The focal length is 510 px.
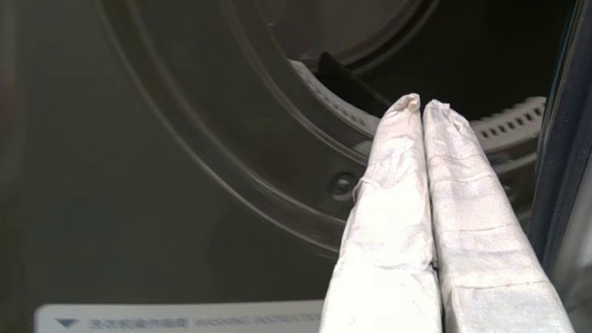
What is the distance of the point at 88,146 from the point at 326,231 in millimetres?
172

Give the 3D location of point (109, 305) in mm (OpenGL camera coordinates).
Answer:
(-122, -92, -368)

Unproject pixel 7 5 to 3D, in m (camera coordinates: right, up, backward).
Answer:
(-0.147, 0.083, -0.288)

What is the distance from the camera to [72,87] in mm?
311

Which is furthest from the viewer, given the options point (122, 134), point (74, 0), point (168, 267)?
point (168, 267)

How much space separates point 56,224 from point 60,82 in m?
0.088

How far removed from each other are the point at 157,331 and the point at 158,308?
0.020 m

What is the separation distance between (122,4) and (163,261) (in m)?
0.166

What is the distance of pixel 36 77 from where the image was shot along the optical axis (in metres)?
0.304

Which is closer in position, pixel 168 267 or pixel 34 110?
pixel 34 110

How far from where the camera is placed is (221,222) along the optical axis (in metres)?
0.365

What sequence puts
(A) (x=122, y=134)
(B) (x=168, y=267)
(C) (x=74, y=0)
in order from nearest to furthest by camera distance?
(C) (x=74, y=0)
(A) (x=122, y=134)
(B) (x=168, y=267)

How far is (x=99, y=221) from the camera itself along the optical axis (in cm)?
34.3

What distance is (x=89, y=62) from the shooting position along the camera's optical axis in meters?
0.307

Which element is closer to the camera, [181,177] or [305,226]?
[181,177]

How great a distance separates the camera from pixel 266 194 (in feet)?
1.227

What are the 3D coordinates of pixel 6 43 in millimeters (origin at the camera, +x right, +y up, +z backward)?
(-150, 65, -295)

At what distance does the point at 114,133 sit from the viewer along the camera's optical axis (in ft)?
1.069

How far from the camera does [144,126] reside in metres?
0.330

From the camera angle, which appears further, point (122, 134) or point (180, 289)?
point (180, 289)

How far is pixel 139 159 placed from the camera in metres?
0.335

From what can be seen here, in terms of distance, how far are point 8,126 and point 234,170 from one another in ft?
0.425

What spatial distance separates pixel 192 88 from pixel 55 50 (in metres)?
0.076
